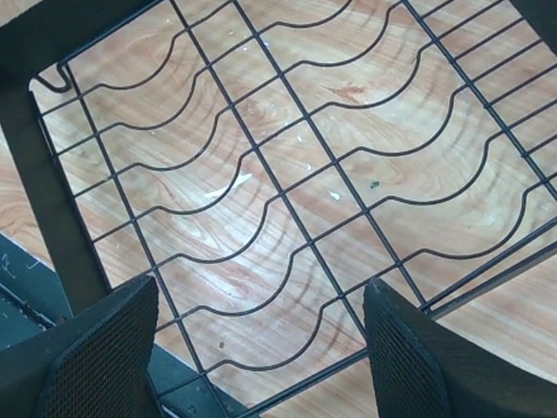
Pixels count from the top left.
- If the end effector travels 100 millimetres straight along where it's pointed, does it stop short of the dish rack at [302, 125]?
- Yep.
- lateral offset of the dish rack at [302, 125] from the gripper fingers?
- Maybe 1.9 centimetres right.
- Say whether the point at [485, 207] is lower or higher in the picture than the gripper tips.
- In the picture, the point at [485, 207] appears higher than the gripper tips.
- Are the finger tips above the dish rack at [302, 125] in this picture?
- Nope.
